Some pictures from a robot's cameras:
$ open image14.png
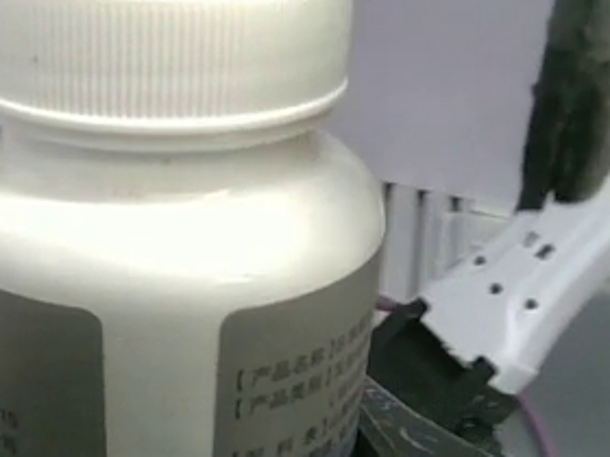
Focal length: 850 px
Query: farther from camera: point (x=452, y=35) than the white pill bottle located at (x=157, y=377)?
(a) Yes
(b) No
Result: a
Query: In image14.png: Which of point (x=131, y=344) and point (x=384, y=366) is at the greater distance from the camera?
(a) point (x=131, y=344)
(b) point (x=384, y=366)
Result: b
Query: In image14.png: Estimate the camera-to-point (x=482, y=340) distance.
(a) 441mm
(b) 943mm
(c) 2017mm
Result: a
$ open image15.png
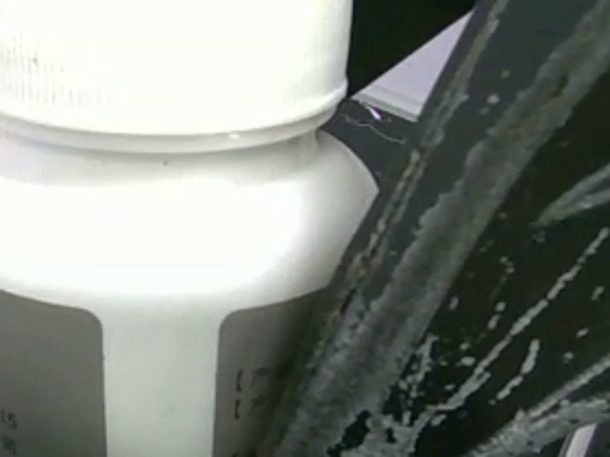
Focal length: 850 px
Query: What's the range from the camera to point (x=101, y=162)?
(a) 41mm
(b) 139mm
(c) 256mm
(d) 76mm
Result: d
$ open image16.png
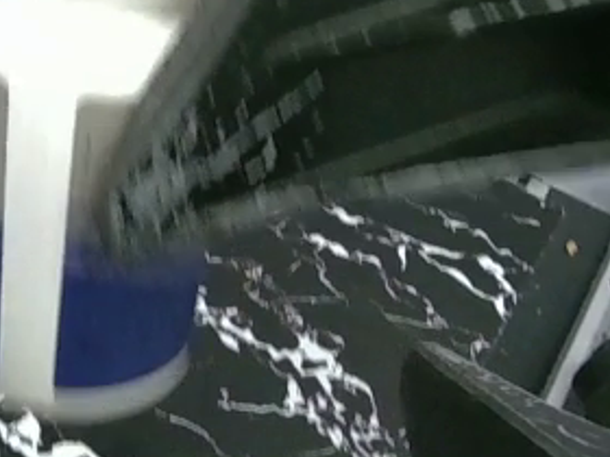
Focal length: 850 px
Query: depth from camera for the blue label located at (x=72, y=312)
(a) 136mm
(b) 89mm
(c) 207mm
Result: a
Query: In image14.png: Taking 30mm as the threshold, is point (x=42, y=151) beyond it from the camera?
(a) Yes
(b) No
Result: a
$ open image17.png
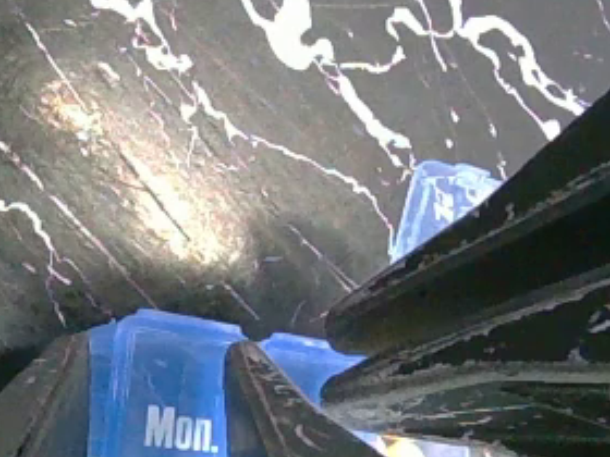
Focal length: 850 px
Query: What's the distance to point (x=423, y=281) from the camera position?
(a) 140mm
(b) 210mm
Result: a
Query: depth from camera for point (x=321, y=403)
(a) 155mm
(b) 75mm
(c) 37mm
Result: a
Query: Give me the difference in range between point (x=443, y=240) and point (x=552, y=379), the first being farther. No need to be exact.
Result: 24mm
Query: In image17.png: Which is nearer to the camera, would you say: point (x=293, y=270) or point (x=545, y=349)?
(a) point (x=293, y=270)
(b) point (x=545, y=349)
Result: b
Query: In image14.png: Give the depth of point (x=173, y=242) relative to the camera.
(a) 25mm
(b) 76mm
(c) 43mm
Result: b
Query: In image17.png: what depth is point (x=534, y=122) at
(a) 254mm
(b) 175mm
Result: a
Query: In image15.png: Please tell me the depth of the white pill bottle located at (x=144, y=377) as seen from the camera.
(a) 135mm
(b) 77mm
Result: b
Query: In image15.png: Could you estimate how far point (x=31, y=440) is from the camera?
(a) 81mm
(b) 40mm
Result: a
